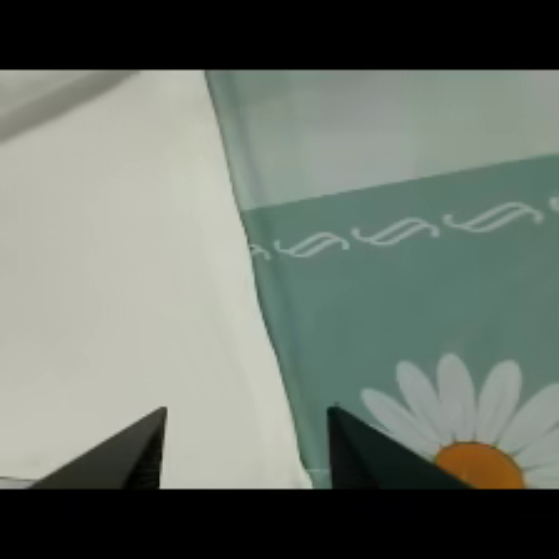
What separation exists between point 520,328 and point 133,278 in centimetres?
17.6

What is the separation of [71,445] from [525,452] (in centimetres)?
25.3

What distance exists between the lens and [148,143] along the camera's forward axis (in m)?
0.251

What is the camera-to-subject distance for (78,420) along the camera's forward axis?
13.54 inches

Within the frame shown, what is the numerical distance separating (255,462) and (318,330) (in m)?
0.090

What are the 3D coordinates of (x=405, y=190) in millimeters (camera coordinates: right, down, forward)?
(62, -46, 218)

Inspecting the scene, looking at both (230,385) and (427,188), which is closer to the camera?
(427,188)

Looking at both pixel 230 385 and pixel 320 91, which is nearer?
pixel 320 91

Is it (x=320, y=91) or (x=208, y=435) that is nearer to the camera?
(x=320, y=91)

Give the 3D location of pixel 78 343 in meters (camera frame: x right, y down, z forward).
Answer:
(-0.091, 0.017, 0.318)

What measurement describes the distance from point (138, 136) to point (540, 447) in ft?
0.710

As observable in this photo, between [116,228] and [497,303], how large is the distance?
17.3 centimetres

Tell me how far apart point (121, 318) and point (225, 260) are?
0.073 m

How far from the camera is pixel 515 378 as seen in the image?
0.232 m

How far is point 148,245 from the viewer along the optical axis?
0.899 feet

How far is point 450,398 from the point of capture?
24.6 centimetres

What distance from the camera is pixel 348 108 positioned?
0.214 meters

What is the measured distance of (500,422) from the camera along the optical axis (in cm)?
24.2

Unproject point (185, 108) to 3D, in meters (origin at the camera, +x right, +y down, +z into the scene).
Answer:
(-0.023, -0.084, 0.238)

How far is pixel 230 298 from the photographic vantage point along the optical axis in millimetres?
268

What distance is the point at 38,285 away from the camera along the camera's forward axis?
1.025 feet
